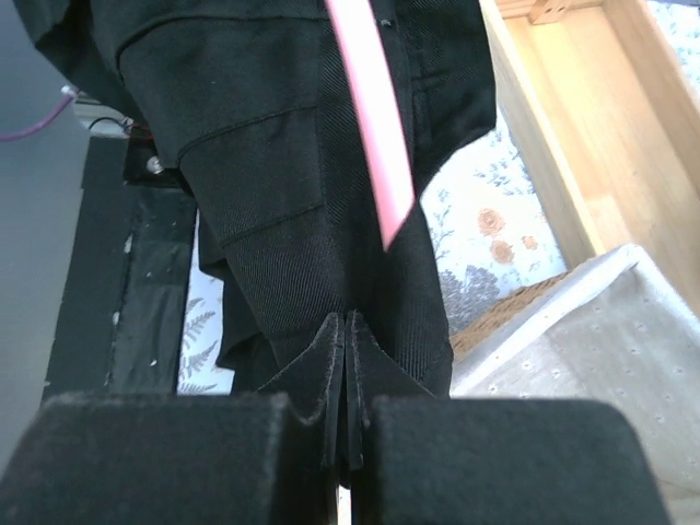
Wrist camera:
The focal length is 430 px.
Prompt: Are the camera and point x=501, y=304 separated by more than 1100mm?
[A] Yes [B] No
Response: B

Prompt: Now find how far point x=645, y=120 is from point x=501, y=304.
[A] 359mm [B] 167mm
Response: A

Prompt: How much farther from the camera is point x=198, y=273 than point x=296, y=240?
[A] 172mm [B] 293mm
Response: B

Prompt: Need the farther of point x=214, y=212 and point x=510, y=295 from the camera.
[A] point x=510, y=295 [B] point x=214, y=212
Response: A

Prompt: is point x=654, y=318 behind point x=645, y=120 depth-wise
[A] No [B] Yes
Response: A

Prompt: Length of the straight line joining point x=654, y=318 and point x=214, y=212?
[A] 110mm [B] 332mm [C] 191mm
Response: B

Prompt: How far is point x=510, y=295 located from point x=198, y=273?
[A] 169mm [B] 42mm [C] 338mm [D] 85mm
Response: C

